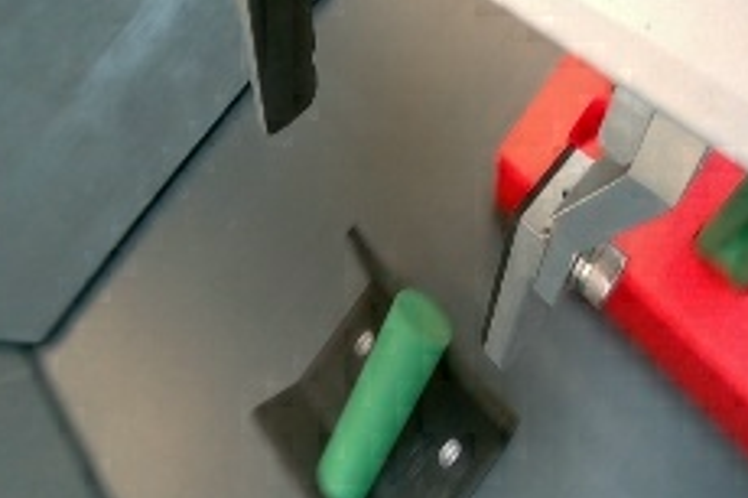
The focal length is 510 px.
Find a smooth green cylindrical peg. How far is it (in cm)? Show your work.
Position in the image: (414, 333)
Edges: (355, 388), (407, 414)
Size in pixels = sqrt((407 - 355)^2 + (414 - 388)^2) = 58 px
Real size ≈ 3.0 cm
Depth = focal length * real size / size in pixels = 510 * 3.0 / 58 = 26.4 cm
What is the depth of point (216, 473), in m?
0.352
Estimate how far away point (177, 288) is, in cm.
39.0
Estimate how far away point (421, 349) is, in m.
0.253
